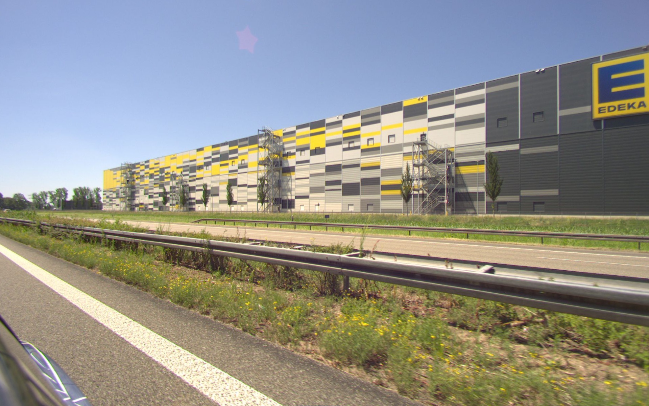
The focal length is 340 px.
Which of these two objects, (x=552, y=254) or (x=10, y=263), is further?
(x=552, y=254)

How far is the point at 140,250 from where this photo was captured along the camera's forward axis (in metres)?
11.2

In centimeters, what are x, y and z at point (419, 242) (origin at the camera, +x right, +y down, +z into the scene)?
(573, 227, 1928)

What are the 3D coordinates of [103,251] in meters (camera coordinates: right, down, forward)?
(-7.44, 1.68, 11.61)

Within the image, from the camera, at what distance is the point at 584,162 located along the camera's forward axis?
6050cm

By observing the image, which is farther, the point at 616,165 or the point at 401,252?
the point at 616,165

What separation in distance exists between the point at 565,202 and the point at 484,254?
62494mm

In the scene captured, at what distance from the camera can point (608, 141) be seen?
58396mm

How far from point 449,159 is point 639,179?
3186 cm

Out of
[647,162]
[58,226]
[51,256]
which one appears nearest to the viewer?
[51,256]

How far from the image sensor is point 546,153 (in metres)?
64.4

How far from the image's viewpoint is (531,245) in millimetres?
18412

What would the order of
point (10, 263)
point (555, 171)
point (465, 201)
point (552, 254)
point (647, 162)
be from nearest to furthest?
point (10, 263) → point (552, 254) → point (647, 162) → point (555, 171) → point (465, 201)

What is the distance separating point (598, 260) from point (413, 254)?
21.3ft

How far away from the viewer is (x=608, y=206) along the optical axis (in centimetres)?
5816

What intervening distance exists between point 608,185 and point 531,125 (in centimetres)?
1654

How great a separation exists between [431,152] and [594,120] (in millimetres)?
29951

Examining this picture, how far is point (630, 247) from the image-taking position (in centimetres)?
1807

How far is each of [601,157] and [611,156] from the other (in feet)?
4.69

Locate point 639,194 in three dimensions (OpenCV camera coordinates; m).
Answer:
(52.82, -1.28, 55.60)

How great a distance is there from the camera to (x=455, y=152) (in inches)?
2977

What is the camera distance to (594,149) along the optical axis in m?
59.6
